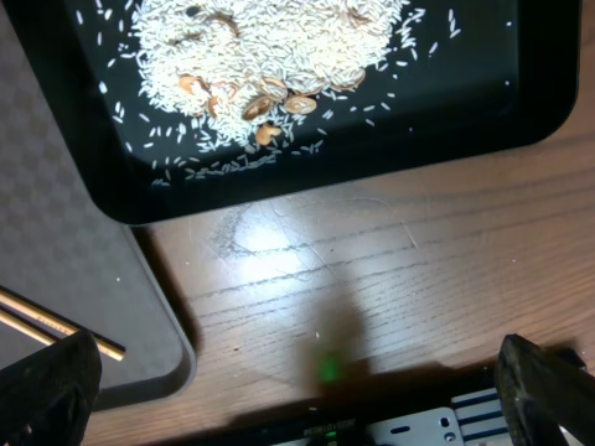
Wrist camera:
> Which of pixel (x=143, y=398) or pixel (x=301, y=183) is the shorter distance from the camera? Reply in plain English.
Pixel (x=301, y=183) is closer to the camera.
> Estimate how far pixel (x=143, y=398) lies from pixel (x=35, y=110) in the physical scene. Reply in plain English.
Just about 9.6 inches.
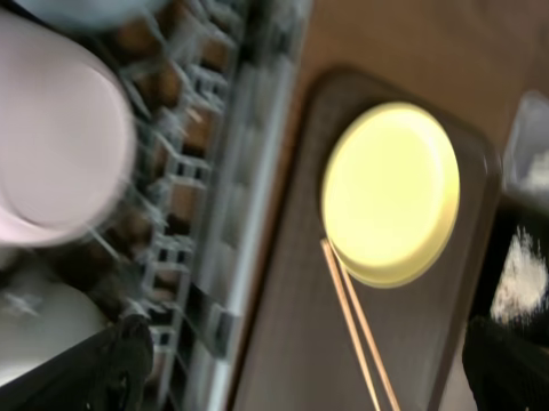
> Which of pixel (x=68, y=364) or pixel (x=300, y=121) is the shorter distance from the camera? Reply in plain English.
Pixel (x=68, y=364) is closer to the camera.
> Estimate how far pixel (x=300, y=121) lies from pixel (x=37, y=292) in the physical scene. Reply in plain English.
Just about 9.3 inches.
